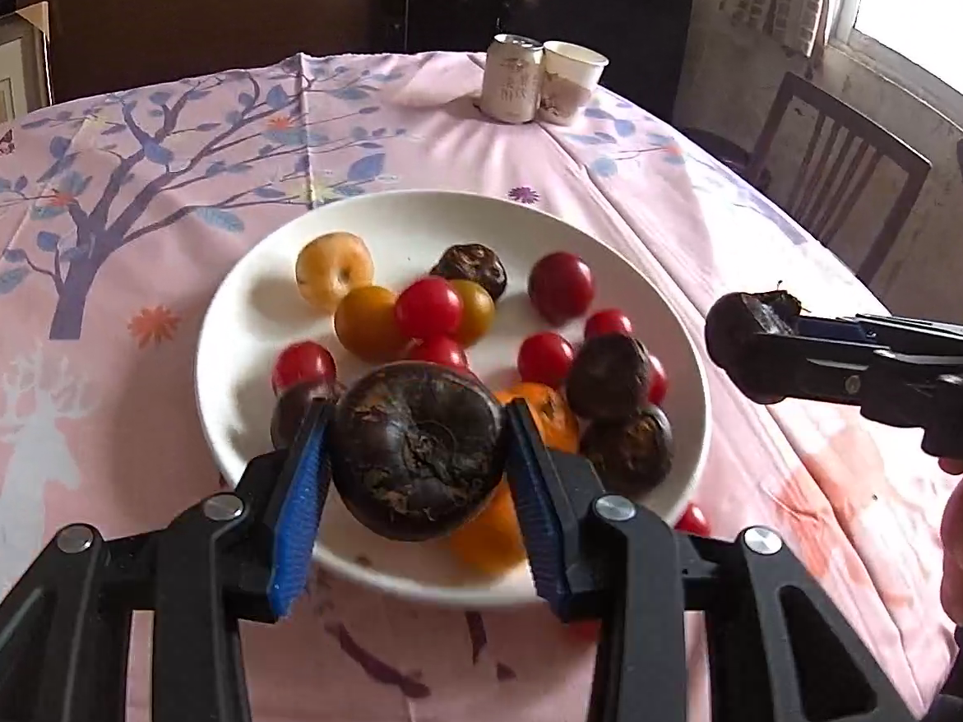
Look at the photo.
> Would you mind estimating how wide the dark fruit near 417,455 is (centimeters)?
About 3.8 cm
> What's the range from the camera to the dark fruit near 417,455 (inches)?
About 4.1 in
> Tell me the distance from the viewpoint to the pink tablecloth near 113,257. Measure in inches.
About 12.1 in
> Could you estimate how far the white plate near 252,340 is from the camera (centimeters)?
About 25.1 cm
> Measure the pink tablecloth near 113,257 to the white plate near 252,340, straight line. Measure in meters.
About 0.148 m
